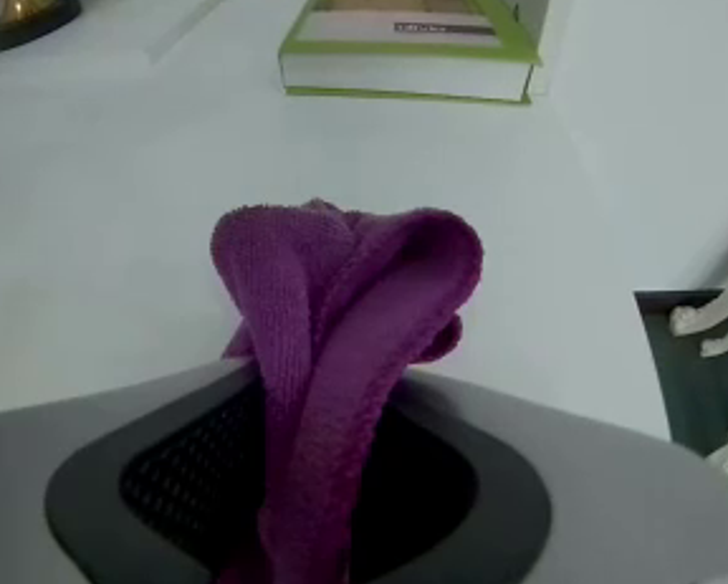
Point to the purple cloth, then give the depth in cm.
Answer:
(337, 297), 9.7 cm

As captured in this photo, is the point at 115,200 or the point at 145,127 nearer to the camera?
the point at 115,200

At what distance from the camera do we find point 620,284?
15.2 cm

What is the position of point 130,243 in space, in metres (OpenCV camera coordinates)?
(-0.107, -0.017, 0.157)

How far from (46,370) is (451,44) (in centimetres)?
26.6

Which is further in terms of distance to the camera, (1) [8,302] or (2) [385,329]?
(1) [8,302]

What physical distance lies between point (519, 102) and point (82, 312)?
261mm

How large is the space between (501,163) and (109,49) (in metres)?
0.330

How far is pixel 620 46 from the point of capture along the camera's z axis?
15.50 inches

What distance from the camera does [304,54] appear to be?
191mm

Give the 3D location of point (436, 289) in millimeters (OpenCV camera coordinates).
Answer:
(18, 0, 97)

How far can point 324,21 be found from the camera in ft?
0.699

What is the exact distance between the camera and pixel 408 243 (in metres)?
0.101

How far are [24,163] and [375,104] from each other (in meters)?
0.236

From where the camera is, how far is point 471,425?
0.253ft

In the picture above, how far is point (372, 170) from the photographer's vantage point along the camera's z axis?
18.3 centimetres

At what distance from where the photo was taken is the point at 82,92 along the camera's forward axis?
0.730 ft
